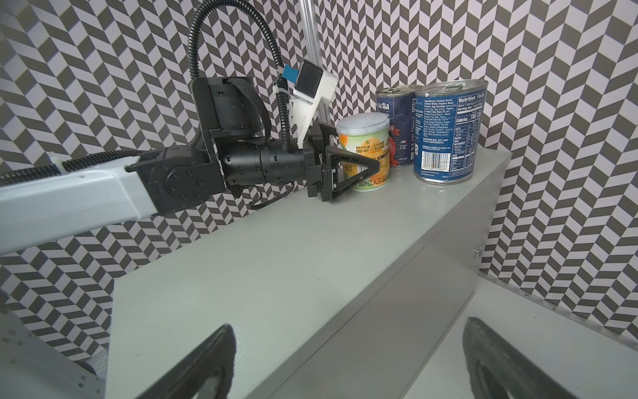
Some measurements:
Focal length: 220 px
Please state the horizontal and vertical adjustment that aligns the gripper's axis with the white-lidded fruit can at <362, 129>.
Options: right: 28 millimetres, then up: 48 millimetres | right: 28 millimetres, then down: 48 millimetres | left: 28 millimetres, then up: 48 millimetres | left: 28 millimetres, then down: 48 millimetres
right: 28 millimetres, then up: 48 millimetres
How far in front of the tool tip does the white-lidded fruit can at <362, 129> sit along the tool axis, ignoring sideways offset?
Options: 505 millimetres | 1056 millimetres | 242 millimetres | 115 millimetres
242 millimetres
